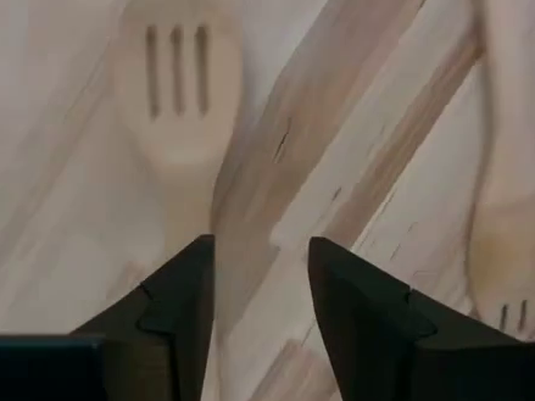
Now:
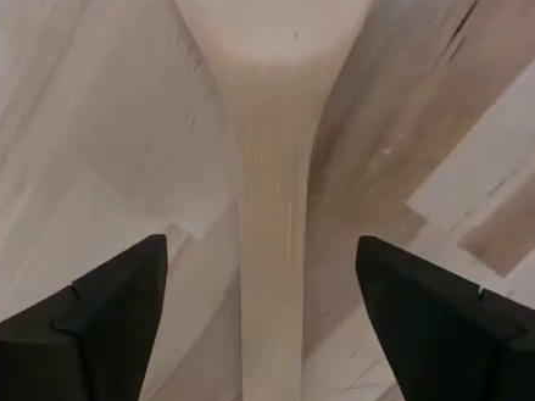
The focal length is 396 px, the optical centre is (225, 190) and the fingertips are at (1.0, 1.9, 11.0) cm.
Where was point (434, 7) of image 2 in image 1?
[266, 136]
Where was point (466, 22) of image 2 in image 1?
[283, 143]
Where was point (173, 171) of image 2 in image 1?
[130, 228]
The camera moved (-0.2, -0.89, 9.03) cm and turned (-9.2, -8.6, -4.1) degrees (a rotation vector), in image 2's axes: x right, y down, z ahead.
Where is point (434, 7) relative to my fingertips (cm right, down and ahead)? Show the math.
In image 1: (266, 136)
Lens distortion: small
Without the rotation = (266, 136) rotated by (9.2, 8.6, 4.1) degrees = (337, 72)
Shift in x = 337 - 434 = -97 px
Pixels from centre = 337 - 225 = 112 px
Depth = (focal length · move right - pixels from centre · move ahead) / shift = (396 · (-0.2) - 112 · 9.03) / (-97) = (-79.2 - 1011.36) / (-97) = -1090.56 / (-97) = 11.2 cm
Right of the camera = (x - centre x) · depth / focal length = (434 - 225) · 11.2 / 396 = 5.9 cm
Down from the camera = (y - centre y) · depth / focal length = (7 - 190) · 11.2 / 396 = -5.2 cm
Offset = (right, down, depth) - fingertips = (5.9, -5.2, 11.2) - (1.0, 1.9, 11.0) = (4.9, -7.1, 0.2) cm
Would closing now pinch that exact spot? no
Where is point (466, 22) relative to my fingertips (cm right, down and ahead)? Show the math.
In image 1: (283, 143)
Lens distortion: small
Without the rotation = (283, 143) rotated by (9.2, 8.6, 4.1) degrees = (355, 81)
Shift in x = 355 - 466 = -111 px
Pixels from centre = 355 - 225 = 130 px
Depth = (focal length · move right - pixels from centre · move ahead) / shift = (396 · (-0.2) - 130 · 9.03) / (-111) = (-79.2 - 1173.9) / (-111) = -1253.1 / (-111) = 11.3 cm
Right of the camera ≈ 7.0 cm
Down from the camera ≈ -4.9 cm
Offset = (right, down, depth) - fingertips = (7.0, -4.9, 11.3) - (1.0, 1.9, 11.0) = (6.0, -6.8, 0.3) cm
Would closing now pinch that exact spot? no
